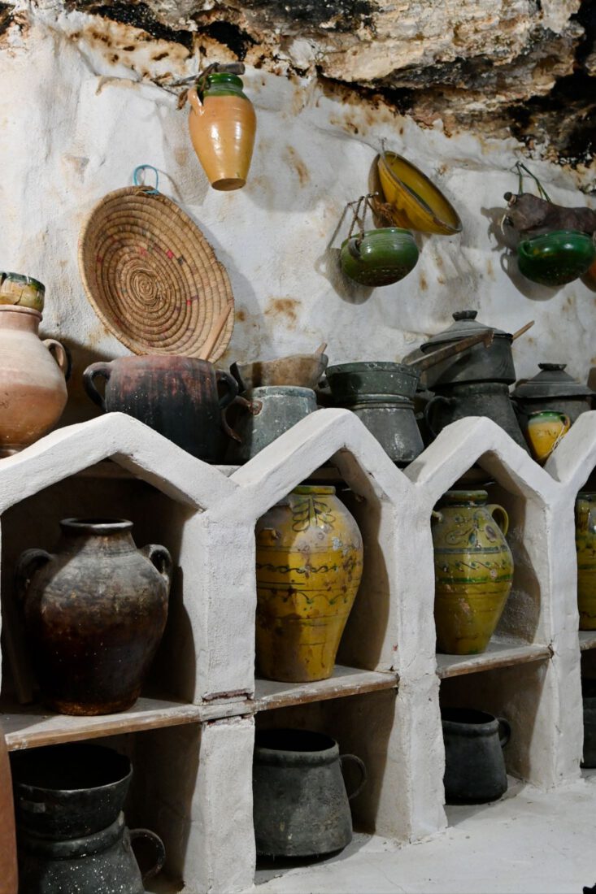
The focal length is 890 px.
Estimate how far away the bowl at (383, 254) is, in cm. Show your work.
Endpoints: (338, 257), (419, 257)
Real size ≈ 22.2 cm
Apparent size = 419 - 338 = 81 px
Distance from the camera = focal length × real size / apparent size = 890 × 22.2 / 81 = 243.9 cm
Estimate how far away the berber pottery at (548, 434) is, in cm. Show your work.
Endpoints: (543, 411), (543, 464)
Real size ≈ 15.3 cm
Apparent size = 464 - 411 = 53 px
Distance from the camera = focal length × real size / apparent size = 890 × 15.3 / 53 = 256.9 cm
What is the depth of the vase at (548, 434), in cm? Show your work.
Endpoints: (542, 411), (542, 465)
Real size ≈ 15.3 cm
Apparent size = 465 - 411 = 54 px
Distance from the camera = focal length × real size / apparent size = 890 × 15.3 / 54 = 252.2 cm
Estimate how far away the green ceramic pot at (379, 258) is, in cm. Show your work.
Endpoints: (338, 258), (418, 258)
Real size ≈ 22.2 cm
Apparent size = 418 - 338 = 80 px
Distance from the camera = focal length × real size / apparent size = 890 × 22.2 / 80 = 247.0 cm
